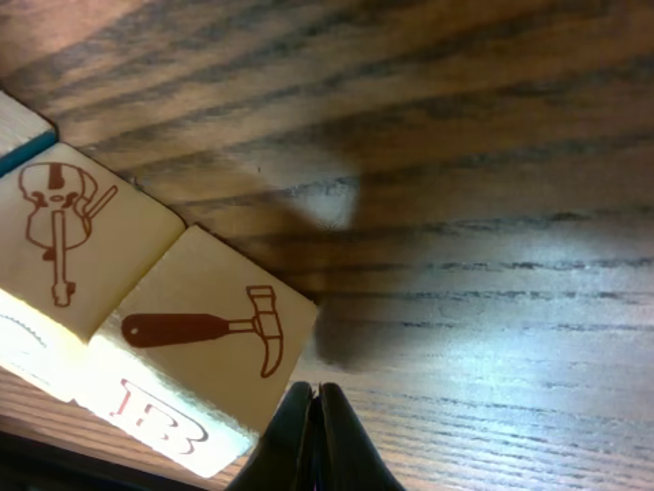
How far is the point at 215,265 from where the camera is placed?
8.2 centimetres

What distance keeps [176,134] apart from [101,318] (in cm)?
3.2

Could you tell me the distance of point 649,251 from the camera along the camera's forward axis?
0.063 m

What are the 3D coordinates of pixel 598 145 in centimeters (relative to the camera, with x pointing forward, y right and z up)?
(5.6, 3.4, 1.3)

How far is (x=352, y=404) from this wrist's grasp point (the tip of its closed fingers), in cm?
1.8

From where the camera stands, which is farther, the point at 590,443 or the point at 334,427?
the point at 590,443

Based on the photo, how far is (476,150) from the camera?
0.200 ft

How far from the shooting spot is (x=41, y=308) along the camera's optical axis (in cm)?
6.4

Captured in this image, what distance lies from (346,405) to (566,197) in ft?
0.163

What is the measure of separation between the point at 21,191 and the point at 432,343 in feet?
0.258

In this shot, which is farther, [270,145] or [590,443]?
[590,443]

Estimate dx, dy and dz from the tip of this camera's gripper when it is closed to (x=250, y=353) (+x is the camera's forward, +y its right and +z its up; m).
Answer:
(-0.019, -0.010, 0.016)

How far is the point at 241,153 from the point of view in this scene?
7.3 cm

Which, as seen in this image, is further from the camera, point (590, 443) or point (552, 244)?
point (590, 443)

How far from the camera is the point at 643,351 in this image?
0.242ft

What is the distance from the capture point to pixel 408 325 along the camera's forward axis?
0.086 m

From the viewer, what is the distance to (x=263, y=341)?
0.079 metres

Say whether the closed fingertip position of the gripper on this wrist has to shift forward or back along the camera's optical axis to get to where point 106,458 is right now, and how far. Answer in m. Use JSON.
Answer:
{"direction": "forward", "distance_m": 0.109}

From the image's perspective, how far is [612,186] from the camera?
0.192ft

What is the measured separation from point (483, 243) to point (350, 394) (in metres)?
0.056

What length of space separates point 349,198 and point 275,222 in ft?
0.051

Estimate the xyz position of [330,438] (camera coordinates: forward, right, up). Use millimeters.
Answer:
(68, 0, -30)

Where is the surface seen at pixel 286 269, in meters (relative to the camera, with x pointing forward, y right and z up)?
(0.087, -0.008, -0.005)

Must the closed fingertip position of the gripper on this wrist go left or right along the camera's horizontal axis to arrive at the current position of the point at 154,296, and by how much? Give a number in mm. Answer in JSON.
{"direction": "left", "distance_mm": 26}

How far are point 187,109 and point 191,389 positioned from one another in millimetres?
45
